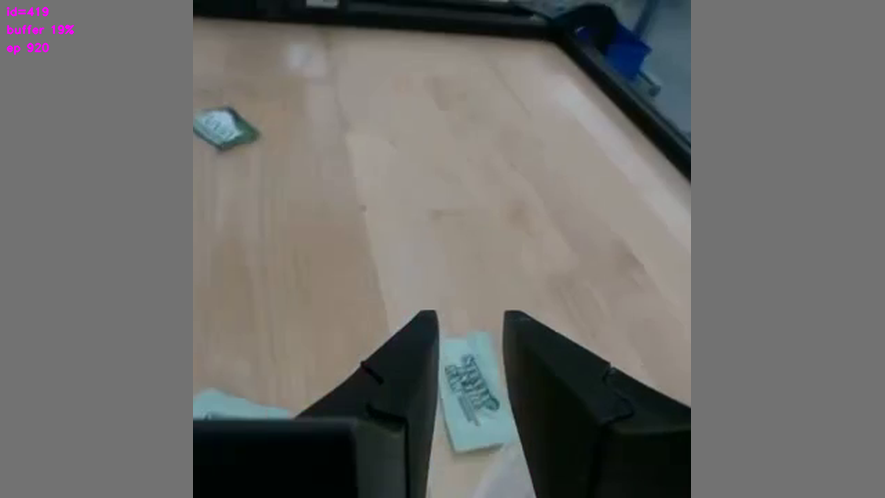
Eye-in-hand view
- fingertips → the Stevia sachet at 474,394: 0.13 m
